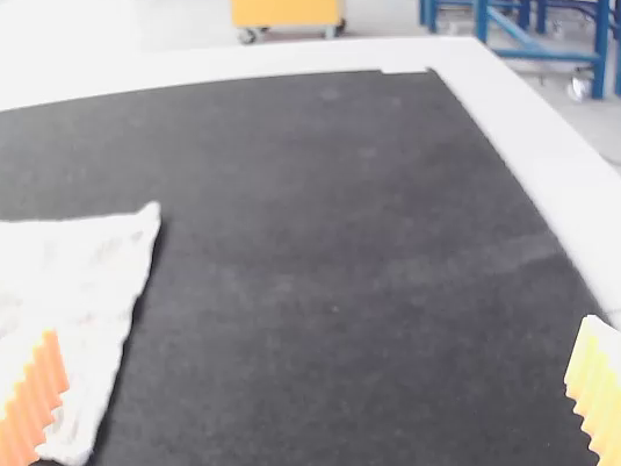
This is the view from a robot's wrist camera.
Where along the depth axis is pixel (113, 270), counting from the camera (millimetres)? No need to be exact. Number only.
=> 474
i need the depth for pixel (492, 351)
Use millimetres. No need to be exact. Number only.
=> 382
Checking: how far is pixel (518, 188) from my camera right now (millimetres)? No need to be exact. Number only.
=> 565
Straight-line distance, pixel (492, 351) to pixel (534, 287) (millimetres)? No need to be exact. Number only.
=> 79
What depth would a depth sensor at the camera report for pixel (86, 155) (millimetres)? No need to be exact. Number only.
=> 683
